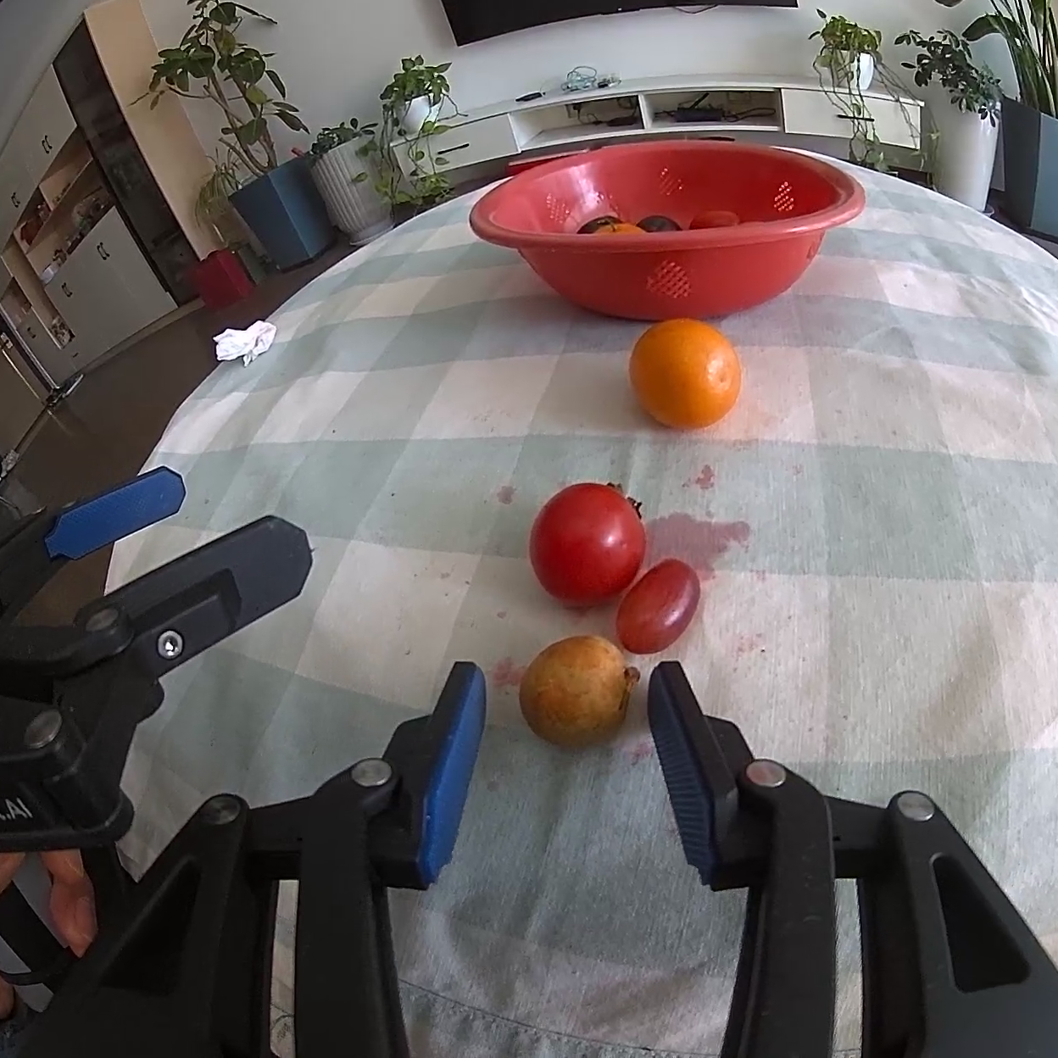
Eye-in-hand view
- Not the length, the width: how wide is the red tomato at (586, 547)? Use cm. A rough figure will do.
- About 3 centimetres.
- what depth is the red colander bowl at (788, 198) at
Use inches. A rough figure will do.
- About 9 inches.
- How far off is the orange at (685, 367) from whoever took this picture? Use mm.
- About 155 millimetres.
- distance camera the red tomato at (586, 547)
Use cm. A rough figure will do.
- About 13 centimetres.
